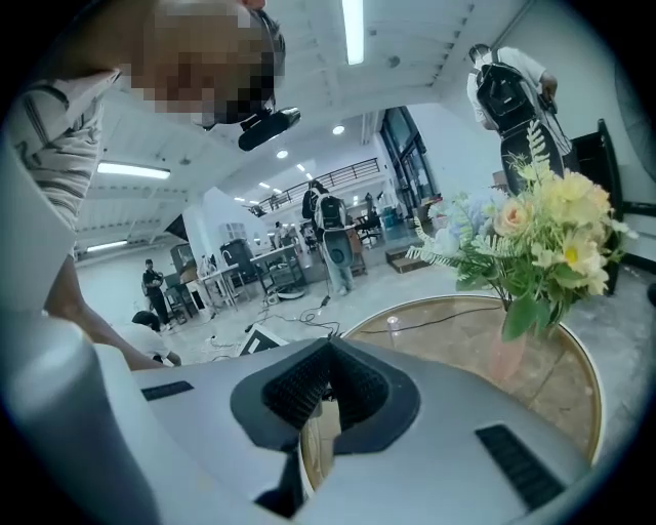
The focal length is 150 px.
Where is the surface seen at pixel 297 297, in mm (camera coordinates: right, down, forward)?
(-473, 564, 2224)

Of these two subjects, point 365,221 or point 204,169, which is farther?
point 365,221

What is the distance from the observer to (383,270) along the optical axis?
2.200 meters

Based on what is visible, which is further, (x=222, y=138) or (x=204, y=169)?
(x=204, y=169)

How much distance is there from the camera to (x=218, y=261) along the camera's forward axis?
2.974m

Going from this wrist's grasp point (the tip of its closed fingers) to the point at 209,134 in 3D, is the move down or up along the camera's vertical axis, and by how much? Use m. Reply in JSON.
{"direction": "up", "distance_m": 1.864}

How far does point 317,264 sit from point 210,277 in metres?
2.028

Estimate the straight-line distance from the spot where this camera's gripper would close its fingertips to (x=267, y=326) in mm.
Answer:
1796

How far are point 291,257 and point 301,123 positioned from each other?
7.732 ft

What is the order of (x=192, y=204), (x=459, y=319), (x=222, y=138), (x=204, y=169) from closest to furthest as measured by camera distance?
(x=459, y=319) < (x=222, y=138) < (x=204, y=169) < (x=192, y=204)

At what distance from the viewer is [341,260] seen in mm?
1674

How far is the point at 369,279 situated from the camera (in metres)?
2.050

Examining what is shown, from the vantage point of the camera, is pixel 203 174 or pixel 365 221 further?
pixel 365 221

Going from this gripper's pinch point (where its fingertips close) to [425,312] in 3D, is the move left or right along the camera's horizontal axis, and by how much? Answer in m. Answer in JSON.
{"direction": "right", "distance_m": 0.325}

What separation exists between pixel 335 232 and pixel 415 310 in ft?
4.158

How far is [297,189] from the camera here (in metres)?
5.556

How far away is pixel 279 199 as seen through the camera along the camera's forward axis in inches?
218.75

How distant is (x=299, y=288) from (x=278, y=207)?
424.2 centimetres

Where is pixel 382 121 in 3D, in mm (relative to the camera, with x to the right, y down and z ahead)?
(2150, -5606, 4831)

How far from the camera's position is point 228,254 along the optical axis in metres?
2.757

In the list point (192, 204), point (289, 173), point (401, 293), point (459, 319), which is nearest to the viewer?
point (459, 319)

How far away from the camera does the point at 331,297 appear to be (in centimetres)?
186.9

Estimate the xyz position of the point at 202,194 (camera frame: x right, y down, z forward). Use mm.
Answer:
(-2905, -1497, 2783)

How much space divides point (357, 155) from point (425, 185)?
124.53 inches

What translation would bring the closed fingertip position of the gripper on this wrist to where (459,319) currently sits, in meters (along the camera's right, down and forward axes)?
(0.410, 0.132, 0.272)

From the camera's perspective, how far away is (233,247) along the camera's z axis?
312.7 centimetres

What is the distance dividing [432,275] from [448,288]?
369mm
